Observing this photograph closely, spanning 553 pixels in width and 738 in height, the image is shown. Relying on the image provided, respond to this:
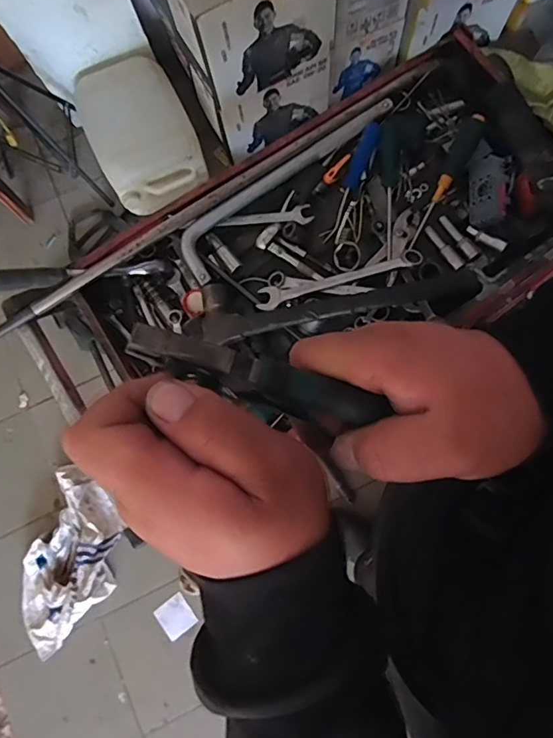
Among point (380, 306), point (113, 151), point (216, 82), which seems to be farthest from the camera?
point (113, 151)

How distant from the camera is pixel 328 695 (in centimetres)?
24.8

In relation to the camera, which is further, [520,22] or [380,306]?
[520,22]

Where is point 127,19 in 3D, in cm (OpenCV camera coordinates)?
(-41.0, -96.0, 136.6)

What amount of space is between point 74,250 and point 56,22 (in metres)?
0.611

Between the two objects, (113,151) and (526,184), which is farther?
(113,151)

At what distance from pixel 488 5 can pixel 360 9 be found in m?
0.435

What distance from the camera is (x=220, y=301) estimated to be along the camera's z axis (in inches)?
27.69

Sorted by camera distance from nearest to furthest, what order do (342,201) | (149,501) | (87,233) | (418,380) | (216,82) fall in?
(149,501) → (418,380) → (342,201) → (216,82) → (87,233)

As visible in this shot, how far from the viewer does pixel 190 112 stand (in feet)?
4.930

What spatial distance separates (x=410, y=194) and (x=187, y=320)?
1.225 ft

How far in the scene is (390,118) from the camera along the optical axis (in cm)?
72.7

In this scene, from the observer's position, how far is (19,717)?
4.537 ft

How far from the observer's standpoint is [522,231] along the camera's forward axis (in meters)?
0.701

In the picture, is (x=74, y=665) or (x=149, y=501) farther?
(x=74, y=665)

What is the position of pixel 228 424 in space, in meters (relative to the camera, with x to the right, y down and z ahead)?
(-0.020, 0.023, 0.223)

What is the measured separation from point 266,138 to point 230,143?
0.374 ft

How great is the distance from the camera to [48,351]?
0.715m

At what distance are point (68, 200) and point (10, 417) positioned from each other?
68.3cm

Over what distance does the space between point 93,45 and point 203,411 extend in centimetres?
158.0

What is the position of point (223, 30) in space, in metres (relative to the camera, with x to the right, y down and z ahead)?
(-0.115, -0.736, 1.073)

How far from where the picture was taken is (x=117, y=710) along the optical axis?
1443 mm

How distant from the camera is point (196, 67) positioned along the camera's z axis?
1283 millimetres
